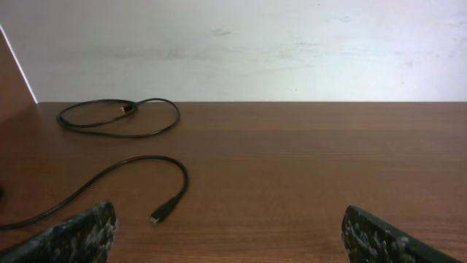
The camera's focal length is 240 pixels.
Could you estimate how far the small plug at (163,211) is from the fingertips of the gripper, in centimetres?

24.3cm

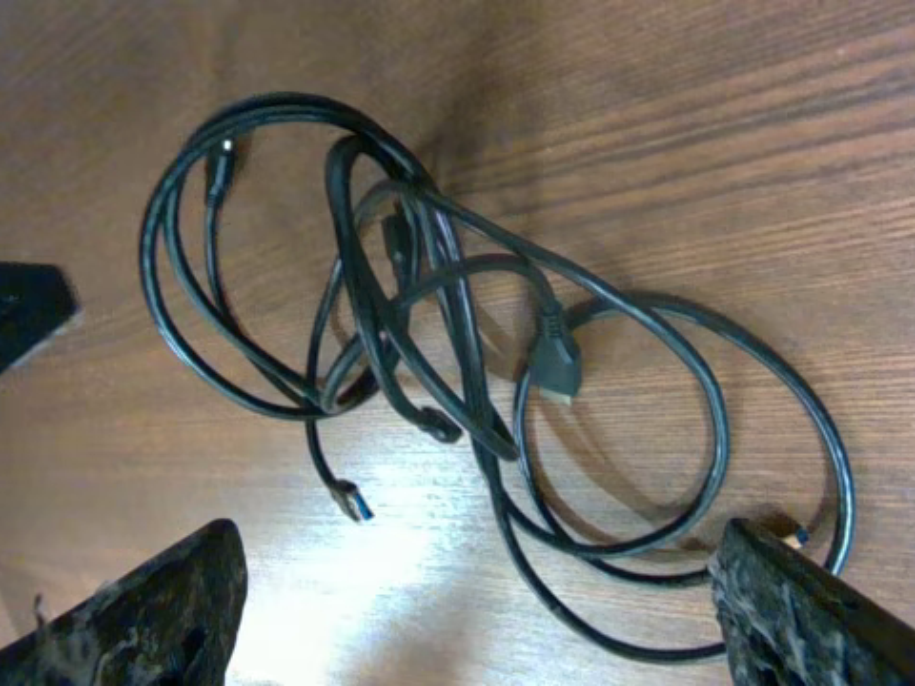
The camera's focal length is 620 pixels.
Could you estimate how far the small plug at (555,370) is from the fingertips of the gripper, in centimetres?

16.7cm

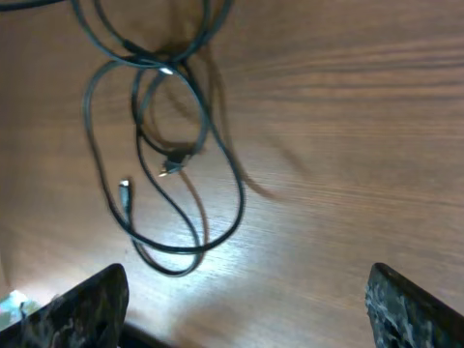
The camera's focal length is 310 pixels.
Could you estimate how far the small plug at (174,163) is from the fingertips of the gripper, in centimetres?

26.6cm

